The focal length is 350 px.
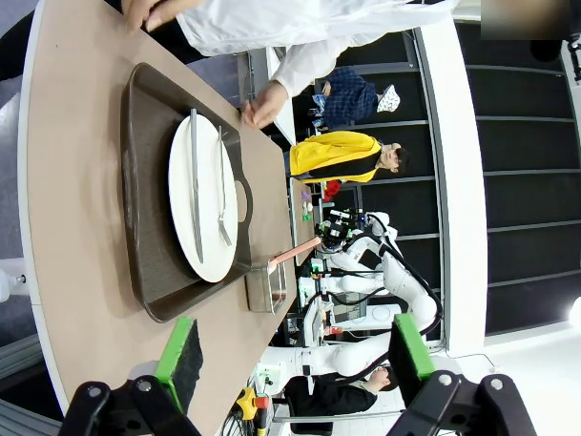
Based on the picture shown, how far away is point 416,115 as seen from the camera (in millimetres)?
4637

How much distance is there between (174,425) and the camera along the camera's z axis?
0.080 metres

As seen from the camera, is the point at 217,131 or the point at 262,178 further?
the point at 262,178

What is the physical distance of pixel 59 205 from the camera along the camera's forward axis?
0.242m

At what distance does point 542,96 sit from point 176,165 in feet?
17.829

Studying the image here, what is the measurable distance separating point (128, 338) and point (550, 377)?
449.9cm

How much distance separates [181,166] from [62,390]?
31.7 centimetres

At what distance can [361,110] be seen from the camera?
305.5 centimetres

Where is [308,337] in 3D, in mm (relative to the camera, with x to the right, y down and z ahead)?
(128, 842, 2351)

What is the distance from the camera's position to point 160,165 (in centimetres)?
41.5

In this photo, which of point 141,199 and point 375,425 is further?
point 375,425

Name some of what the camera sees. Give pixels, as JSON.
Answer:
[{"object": "tray", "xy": [144, 271]}]

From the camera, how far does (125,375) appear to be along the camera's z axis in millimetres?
296

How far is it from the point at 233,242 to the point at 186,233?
0.163 metres

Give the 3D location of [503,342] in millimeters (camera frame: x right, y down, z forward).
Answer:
(3076, 1768, 4121)

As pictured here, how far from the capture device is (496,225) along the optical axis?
4.168 metres

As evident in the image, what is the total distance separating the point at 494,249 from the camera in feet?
13.712

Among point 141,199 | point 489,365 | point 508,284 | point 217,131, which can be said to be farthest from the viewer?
point 508,284
